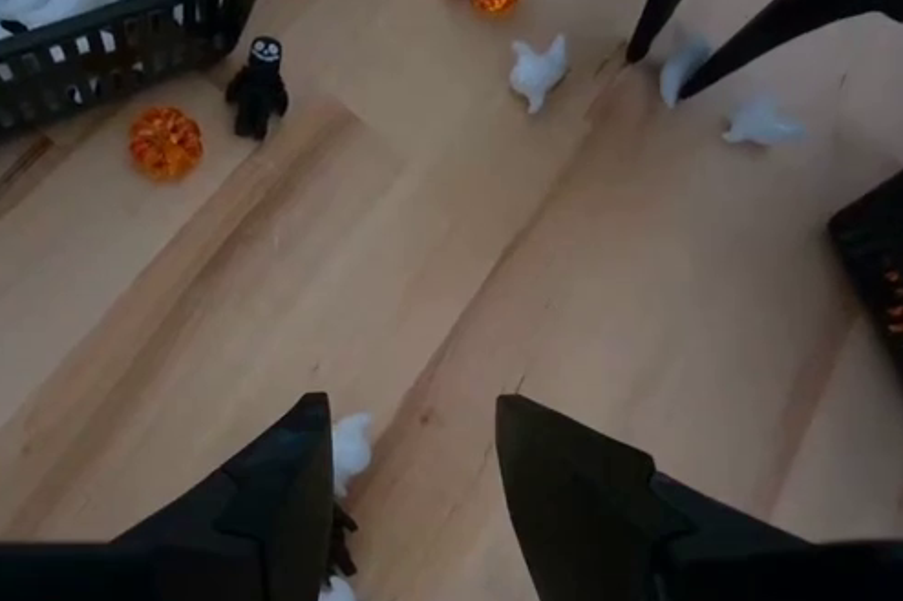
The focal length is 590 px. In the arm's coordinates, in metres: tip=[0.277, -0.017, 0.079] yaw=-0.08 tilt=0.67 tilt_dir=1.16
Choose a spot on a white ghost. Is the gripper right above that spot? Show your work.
White ghost: pixel (353, 452)
Going straight down, the gripper lands at: (345, 451)
Error right in the picture ≈ 0.002 m
Error up in the picture ≈ 0.000 m
Picture right, in the arm's axes = (cos(yaw), sin(yaw)) = (cos(-0.08), sin(-0.08)) = (0.997, -0.080)
Picture up, in the arm's axes = (-sin(yaw), cos(yaw)) = (0.080, 0.997)
Move = error right × picture right + error up × picture up = 0.002 × (0.997, -0.080) + 0.000 × (0.080, 0.997) = (0.002, 0.000) m
Goal = tip + move = (0.277, -0.017) + (0.002, 0.000) = (0.279, -0.017) m
Distance to move = √(0.002² + 0.000²) = 0.002 m
Lined up (within 0.02 m)? 0.002 < 0.02, so yes
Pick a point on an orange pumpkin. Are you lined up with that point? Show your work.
Orange pumpkin: pixel (165, 143)
Going straight down, the gripper lands at: (345, 451)
Error right in the picture ≈ -0.061 m
Error up in the picture ≈ 0.096 m
Picture right, in the arm's axes = (cos(yaw), sin(yaw)) = (cos(-0.08), sin(-0.08)) = (0.997, -0.080)
Picture up, in the arm's axes = (-sin(yaw), cos(yaw)) = (0.080, 0.997)
Move = error right × picture right + error up × picture up = -0.061 × (0.997, -0.080) + 0.096 × (0.080, 0.997) = (-0.053, 0.101) m
Goal = tip + move = (0.277, -0.017) + (-0.053, 0.101) = (0.224, 0.084) m
Distance to move = √((-0.053)² + 0.101²) = 0.114 m
Lined up (within 0.02 m)? 0.114 ≥ 0.02, so no
